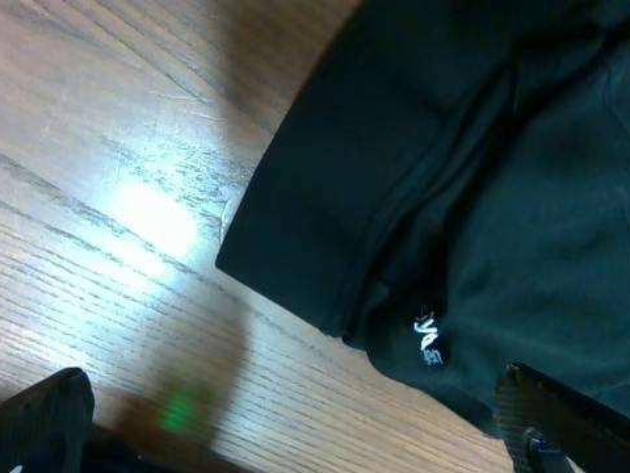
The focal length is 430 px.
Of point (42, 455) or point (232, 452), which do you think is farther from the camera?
point (232, 452)

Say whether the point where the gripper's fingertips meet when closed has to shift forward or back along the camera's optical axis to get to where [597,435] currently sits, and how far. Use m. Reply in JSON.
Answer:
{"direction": "back", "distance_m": 0.027}

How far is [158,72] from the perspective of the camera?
178mm

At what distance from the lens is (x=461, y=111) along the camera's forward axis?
192 millimetres

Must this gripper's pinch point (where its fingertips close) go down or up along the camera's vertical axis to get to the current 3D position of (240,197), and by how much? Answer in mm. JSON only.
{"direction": "up", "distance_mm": 52}

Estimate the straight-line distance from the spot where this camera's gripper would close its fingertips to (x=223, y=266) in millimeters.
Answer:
127

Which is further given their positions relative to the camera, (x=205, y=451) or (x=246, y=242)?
(x=205, y=451)

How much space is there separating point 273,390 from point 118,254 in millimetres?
116

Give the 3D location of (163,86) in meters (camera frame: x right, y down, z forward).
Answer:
(-0.066, -0.065, 0.181)

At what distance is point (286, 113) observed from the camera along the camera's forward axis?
191 mm

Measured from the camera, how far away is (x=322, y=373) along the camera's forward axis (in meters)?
0.25

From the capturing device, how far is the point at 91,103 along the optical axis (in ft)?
0.59

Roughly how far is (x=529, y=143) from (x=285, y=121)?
104mm

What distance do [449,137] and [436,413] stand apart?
0.561ft

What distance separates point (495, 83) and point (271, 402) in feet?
0.67

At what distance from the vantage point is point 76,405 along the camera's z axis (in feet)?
0.28

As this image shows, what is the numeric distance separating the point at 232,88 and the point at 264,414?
0.18 meters

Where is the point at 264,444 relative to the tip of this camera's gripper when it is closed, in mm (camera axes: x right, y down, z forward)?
(-26, 94, 165)

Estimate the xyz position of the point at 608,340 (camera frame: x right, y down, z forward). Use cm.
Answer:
(14.6, 5.2, 21.8)

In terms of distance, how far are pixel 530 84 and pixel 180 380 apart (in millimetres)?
228

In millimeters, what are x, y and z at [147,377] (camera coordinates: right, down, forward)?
(-94, 79, 233)

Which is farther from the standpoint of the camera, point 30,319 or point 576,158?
point 30,319

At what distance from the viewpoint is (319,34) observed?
18.1 cm

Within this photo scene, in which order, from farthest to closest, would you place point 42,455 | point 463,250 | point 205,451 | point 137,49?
point 205,451
point 463,250
point 137,49
point 42,455

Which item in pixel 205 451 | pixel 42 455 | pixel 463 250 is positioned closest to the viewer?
pixel 42 455

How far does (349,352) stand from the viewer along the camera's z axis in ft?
0.80

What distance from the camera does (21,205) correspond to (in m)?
0.19
